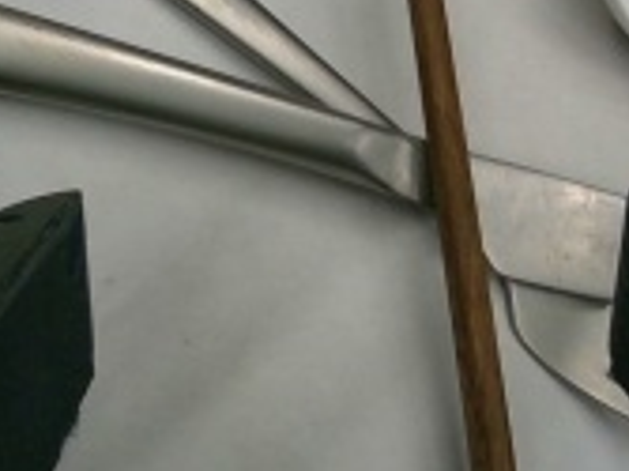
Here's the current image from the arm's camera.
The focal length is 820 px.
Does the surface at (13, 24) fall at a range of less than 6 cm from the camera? no
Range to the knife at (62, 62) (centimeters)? 13.7
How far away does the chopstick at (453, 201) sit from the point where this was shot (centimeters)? 15.2
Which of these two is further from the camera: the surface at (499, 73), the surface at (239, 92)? surface at (499, 73)
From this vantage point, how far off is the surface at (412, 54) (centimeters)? 16.5
